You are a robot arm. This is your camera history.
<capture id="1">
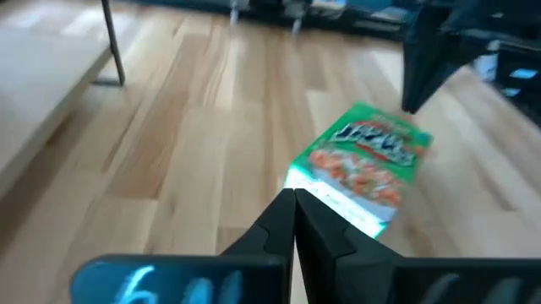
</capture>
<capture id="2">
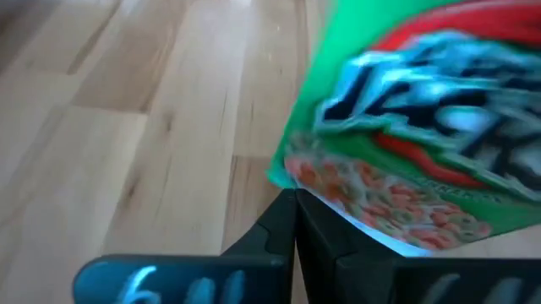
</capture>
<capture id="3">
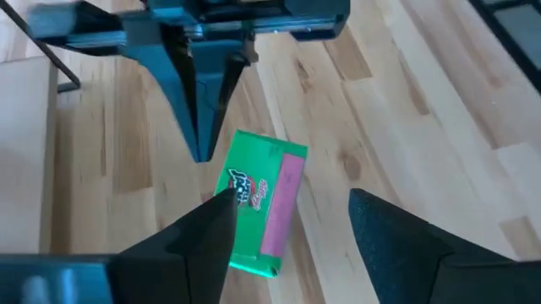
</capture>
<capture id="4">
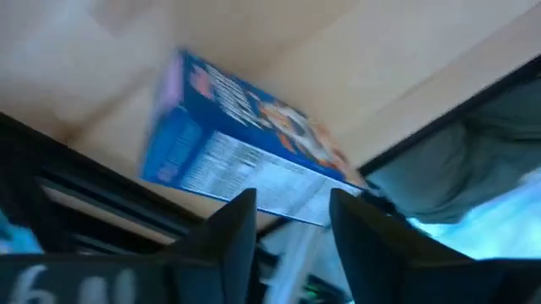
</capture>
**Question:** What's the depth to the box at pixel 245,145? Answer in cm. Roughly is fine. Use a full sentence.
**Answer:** The box at pixel 245,145 has a depth from the camera of 12 centimetres.

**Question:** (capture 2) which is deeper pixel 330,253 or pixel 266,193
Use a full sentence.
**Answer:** Seen from the camera, of pixel 330,253 and pixel 266,193 the further one is pixel 266,193.

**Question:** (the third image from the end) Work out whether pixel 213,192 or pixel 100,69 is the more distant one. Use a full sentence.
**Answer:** In terms of distance to the camera, between pixel 213,192 and pixel 100,69 the larger belongs to pixel 100,69.

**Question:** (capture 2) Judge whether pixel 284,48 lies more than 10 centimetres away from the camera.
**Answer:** yes

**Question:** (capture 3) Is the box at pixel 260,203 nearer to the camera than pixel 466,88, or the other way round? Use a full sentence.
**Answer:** Of pixel 466,88 and the box at pixel 260,203, the lower depth value goes to the box at pixel 260,203.

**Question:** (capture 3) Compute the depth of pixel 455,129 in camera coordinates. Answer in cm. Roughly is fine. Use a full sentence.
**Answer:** The distance between the lens and pixel 455,129 is 30 centimetres.

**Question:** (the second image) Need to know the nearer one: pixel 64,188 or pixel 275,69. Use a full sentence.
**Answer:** Of pixel 64,188 and pixel 275,69, the lower depth value goes to pixel 64,188.

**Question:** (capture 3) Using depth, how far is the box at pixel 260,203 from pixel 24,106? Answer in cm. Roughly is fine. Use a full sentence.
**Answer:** In the real scene, the box at pixel 260,203 and pixel 24,106 are separated by 25 centimetres, point to point.

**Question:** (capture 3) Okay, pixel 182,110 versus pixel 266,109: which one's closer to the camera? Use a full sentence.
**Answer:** Measured from the camera, the closer of pixel 182,110 and pixel 266,109 is pixel 182,110.

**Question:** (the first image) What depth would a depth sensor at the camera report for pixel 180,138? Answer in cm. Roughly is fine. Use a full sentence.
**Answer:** Pixel 180,138 appears at a camera distance of 25 centimetres.

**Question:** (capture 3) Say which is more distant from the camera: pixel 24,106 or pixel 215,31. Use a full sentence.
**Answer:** Comparing pixel 24,106 with pixel 215,31, the object at greater depth is pixel 24,106.

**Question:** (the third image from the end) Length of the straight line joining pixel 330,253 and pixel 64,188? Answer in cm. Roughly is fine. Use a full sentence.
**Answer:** A straight line from pixel 330,253 to pixel 64,188 would be 11 centimetres long.

